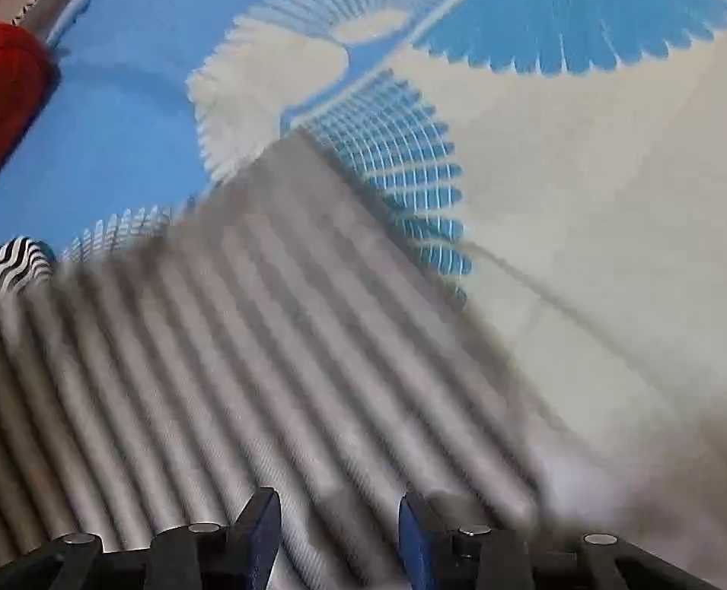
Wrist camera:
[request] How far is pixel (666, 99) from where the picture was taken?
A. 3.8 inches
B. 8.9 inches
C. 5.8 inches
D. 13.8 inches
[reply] B
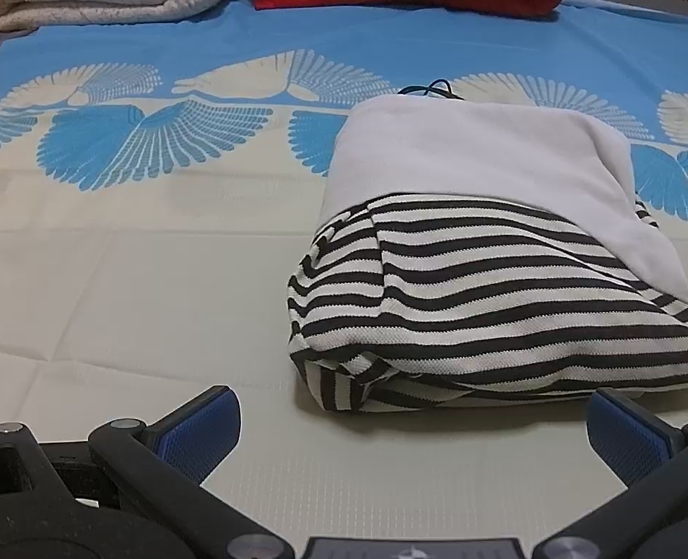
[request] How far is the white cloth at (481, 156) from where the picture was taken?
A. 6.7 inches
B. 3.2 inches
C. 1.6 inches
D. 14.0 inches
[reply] D
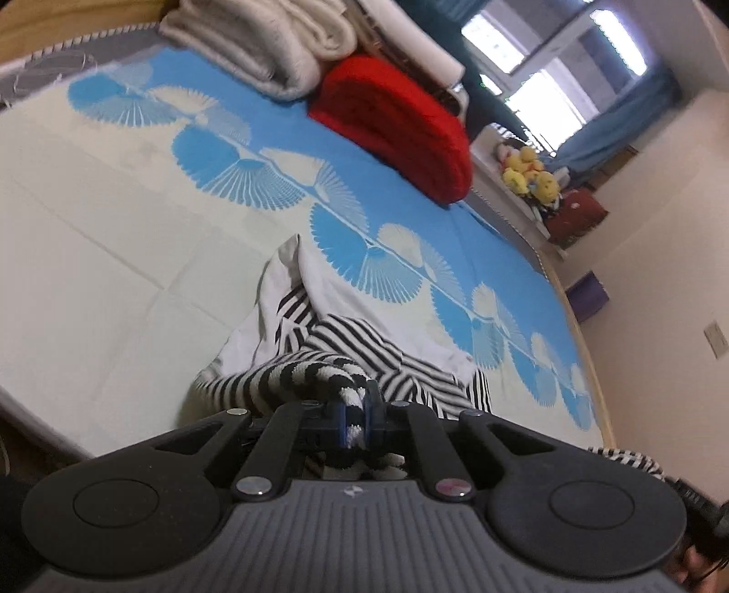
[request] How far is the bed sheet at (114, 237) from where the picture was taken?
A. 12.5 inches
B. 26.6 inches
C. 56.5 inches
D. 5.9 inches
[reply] A
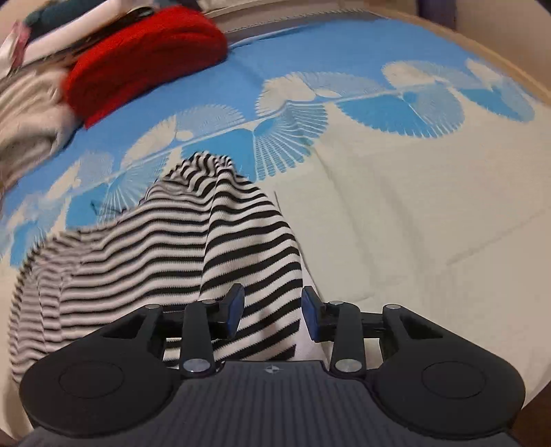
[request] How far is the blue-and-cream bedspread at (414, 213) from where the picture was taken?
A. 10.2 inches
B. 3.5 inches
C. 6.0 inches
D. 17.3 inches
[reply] A
